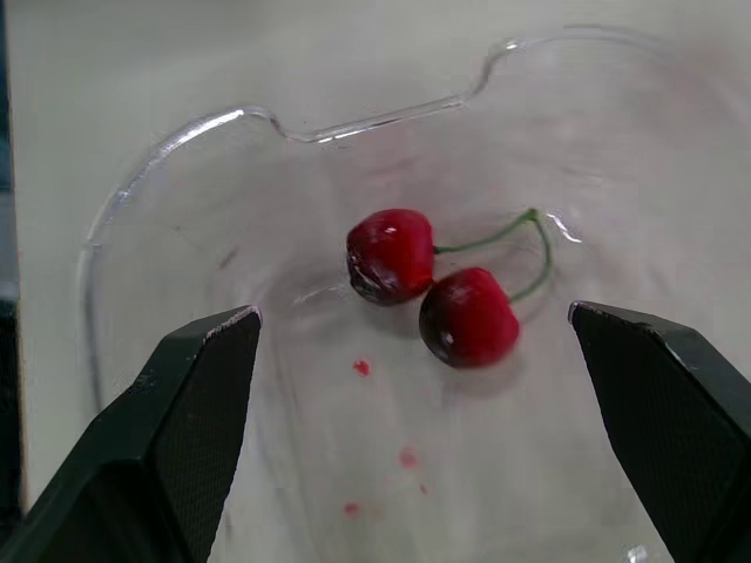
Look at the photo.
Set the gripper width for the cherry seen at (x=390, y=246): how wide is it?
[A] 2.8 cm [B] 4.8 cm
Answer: [A] 2.8 cm
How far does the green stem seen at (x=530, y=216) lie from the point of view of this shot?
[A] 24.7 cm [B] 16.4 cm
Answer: [B] 16.4 cm
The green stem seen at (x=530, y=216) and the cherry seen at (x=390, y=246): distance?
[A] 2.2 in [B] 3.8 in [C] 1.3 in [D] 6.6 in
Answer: [A] 2.2 in
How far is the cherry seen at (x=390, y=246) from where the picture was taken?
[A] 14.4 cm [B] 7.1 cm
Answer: [A] 14.4 cm
